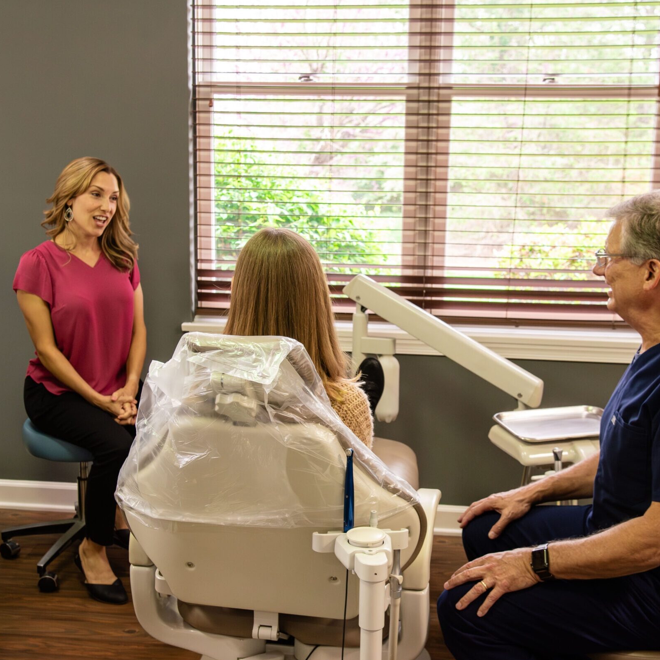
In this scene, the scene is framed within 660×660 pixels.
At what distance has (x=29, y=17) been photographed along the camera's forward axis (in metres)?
2.45

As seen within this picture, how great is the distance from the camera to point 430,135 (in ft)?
8.18

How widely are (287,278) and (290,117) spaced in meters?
1.44

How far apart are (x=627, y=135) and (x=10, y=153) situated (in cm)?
230

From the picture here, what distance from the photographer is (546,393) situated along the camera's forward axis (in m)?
2.50

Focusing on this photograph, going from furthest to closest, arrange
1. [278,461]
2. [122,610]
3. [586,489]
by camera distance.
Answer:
[122,610] → [586,489] → [278,461]

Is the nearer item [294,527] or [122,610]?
[294,527]

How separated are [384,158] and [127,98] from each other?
0.98 metres

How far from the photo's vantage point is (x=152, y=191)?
2516 mm

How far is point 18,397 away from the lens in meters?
2.69

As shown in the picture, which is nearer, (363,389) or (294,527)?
(294,527)

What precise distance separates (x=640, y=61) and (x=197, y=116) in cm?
162

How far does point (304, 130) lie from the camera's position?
8.31 feet

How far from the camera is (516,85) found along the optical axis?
2.43 metres

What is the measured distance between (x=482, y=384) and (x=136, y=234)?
4.70 feet

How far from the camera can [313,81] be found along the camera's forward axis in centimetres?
250

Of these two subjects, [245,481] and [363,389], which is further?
[363,389]

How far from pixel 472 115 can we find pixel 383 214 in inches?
18.9

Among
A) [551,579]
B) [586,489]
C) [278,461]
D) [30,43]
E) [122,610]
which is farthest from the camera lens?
[30,43]

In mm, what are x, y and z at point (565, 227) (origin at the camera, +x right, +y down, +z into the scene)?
(876, -380, 2497)

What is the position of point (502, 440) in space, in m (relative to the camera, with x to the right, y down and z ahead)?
(0.48, 0.31, 1.87)

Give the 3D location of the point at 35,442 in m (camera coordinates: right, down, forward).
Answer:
(-0.96, 0.37, 2.18)

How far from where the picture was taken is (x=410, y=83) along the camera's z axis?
2.46 metres
